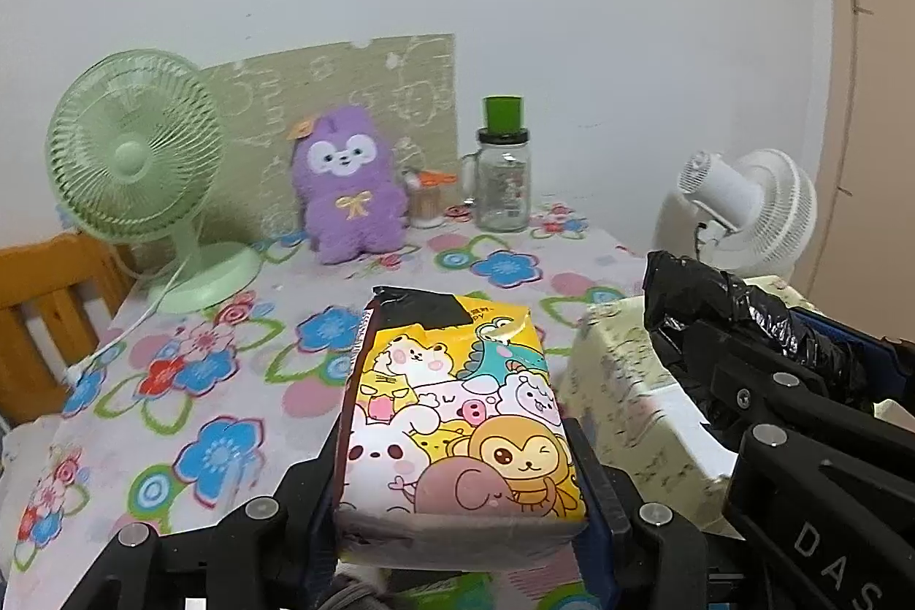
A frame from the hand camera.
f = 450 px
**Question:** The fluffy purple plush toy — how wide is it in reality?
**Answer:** 5.0 inches.

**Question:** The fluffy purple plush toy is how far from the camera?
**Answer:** 21.6 inches.

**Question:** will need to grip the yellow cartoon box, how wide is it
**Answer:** 1.8 inches.

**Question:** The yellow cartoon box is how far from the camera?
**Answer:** 3.2 inches.

